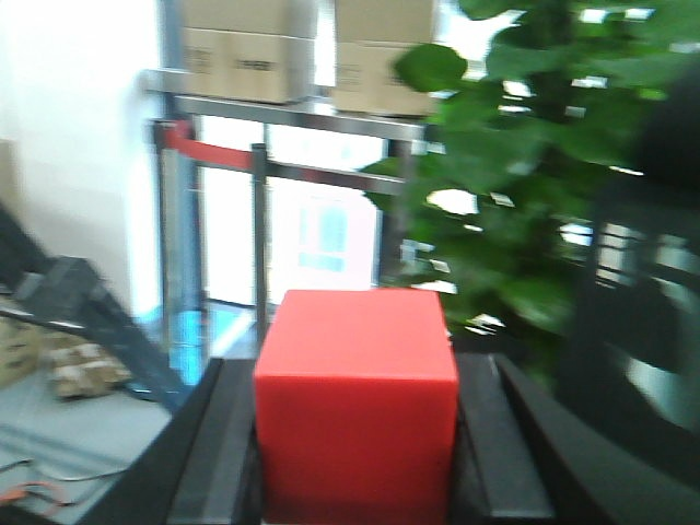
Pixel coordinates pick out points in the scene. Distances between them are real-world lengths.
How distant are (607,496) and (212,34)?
4.443 feet

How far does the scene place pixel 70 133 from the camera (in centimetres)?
186.2

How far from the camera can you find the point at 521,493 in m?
0.081

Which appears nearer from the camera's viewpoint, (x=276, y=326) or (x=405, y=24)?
(x=276, y=326)

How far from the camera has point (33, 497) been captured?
4.923 ft

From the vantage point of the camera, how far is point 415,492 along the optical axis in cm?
8.9

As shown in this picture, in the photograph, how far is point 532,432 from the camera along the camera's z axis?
0.085 meters

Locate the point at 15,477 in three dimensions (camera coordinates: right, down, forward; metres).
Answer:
(-0.957, 0.676, 1.552)

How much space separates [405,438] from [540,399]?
0.025 metres

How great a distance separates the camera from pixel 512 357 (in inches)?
44.55

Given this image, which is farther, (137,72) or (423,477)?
(137,72)

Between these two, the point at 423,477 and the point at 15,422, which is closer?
the point at 423,477

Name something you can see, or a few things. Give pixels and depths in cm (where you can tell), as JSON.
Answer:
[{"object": "leafy plant", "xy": [513, 198]}, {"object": "magnetic block", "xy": [357, 404], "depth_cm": 8.4}]

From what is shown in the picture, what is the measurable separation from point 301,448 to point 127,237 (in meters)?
2.015

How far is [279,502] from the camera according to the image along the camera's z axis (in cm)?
9.1

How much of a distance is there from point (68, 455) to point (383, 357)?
1.891 meters

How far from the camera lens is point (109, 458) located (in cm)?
165.1

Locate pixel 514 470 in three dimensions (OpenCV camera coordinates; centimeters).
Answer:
(2.7, 3.7, 8.8)
